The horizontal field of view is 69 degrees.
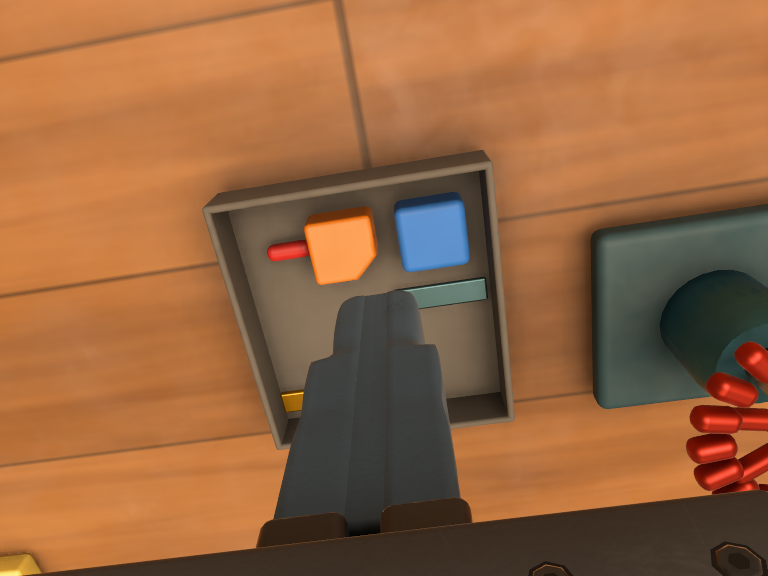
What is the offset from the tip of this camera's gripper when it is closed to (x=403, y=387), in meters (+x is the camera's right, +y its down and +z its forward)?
(0.003, 0.005, -0.047)

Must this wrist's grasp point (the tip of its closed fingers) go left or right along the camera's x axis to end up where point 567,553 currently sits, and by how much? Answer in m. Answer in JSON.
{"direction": "right", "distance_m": 0.019}

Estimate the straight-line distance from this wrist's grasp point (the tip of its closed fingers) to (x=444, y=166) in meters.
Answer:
0.13

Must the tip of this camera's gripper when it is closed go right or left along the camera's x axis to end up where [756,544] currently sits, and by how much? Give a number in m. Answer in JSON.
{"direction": "right", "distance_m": 0.036}

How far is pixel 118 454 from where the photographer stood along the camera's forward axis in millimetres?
377

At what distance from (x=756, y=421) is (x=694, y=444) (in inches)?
0.94

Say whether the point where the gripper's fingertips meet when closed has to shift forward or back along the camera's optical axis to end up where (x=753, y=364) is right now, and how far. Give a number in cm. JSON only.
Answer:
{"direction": "forward", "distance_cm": 5.1}

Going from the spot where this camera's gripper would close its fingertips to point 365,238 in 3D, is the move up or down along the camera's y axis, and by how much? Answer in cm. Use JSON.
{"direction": "up", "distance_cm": 3.8}

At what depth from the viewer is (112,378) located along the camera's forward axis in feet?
1.15

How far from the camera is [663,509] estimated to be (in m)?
0.06

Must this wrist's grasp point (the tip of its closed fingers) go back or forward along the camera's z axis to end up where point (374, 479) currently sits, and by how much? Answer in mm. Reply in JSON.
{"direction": "back", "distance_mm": 66}

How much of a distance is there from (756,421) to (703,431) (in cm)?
2.0

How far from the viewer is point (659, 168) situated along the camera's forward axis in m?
0.29

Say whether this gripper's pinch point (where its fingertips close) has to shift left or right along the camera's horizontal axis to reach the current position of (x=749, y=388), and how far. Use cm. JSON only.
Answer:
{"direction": "right", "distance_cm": 13.6}

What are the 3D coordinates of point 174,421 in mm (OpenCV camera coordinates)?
(-135, 86, 364)

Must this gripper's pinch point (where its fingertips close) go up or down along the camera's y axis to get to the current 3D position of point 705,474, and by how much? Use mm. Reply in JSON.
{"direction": "down", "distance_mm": 62}

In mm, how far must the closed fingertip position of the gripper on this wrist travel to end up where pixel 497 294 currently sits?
147

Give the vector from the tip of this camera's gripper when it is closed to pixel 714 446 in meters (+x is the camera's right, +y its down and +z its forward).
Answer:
(0.129, 0.048, 0.068)

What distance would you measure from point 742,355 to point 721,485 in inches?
2.34

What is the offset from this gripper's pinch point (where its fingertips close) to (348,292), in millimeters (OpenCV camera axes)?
(-20, -11, 162)
